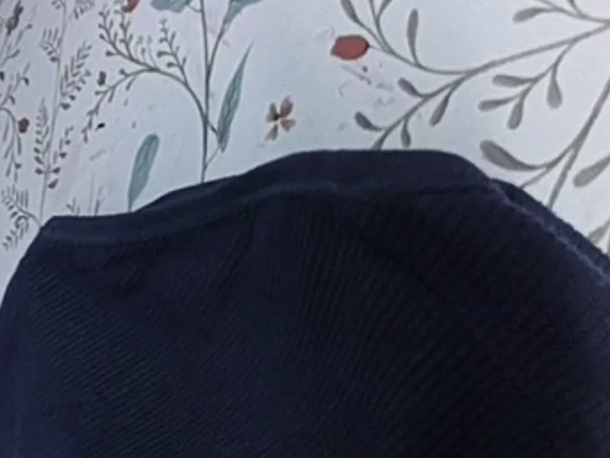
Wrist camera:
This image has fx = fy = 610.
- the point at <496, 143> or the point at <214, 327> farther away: The point at <214, 327>.
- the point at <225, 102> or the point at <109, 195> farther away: The point at <109, 195>.
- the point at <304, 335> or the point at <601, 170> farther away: The point at <304, 335>.
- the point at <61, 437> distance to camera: 171 mm.
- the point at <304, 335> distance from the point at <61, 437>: 94 mm.
